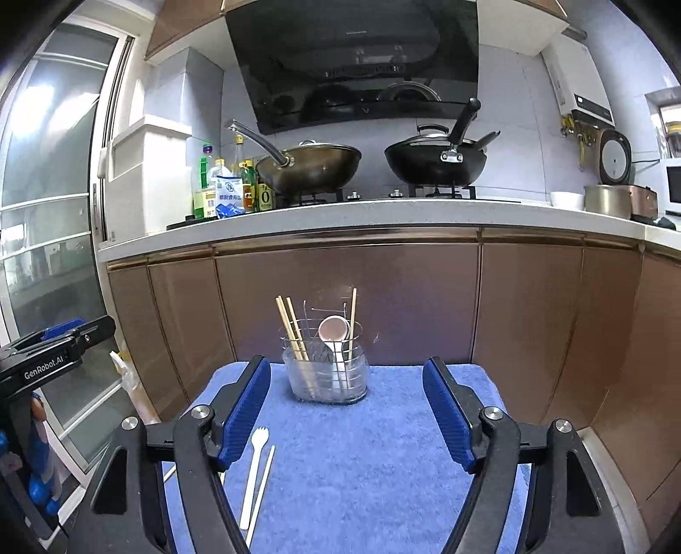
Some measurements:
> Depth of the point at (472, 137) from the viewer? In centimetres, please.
Approximately 84.9 centimetres.
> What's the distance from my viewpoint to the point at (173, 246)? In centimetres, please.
Approximately 53.6 centimetres.
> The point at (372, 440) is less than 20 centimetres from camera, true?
No.
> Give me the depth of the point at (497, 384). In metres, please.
Approximately 0.534 metres.
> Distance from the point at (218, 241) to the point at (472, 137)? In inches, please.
Approximately 39.5 inches.
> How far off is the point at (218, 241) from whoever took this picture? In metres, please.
Approximately 0.522 metres.
